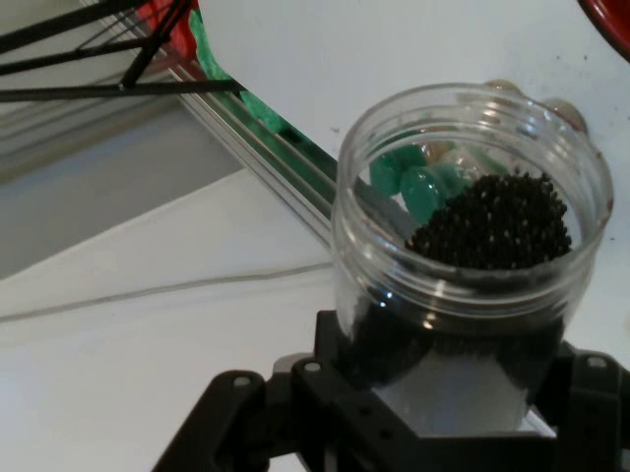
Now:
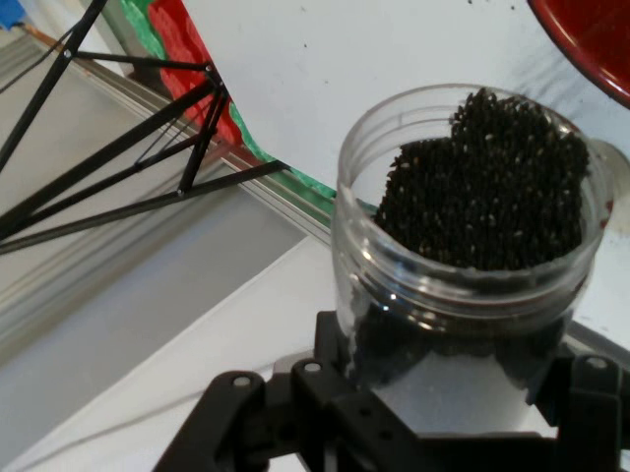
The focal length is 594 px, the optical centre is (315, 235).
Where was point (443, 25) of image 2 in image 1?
out of view
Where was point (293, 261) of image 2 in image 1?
[224, 189]
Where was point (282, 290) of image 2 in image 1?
[207, 216]
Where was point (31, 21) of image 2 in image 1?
out of view
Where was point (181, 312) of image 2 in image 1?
[96, 216]
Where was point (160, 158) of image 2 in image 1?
[104, 52]
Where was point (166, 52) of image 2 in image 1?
out of view
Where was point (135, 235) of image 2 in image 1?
[59, 127]
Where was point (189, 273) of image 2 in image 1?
[111, 179]
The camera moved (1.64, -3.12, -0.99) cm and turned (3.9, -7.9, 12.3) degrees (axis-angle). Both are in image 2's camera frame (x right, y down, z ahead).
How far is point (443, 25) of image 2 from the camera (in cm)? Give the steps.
Match in image 1: out of view, so can't triangulate
Estimated depth: about 37.1 cm
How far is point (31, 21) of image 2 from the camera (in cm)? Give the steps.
Match in image 1: out of view, so can't triangulate
Estimated depth: about 215.9 cm
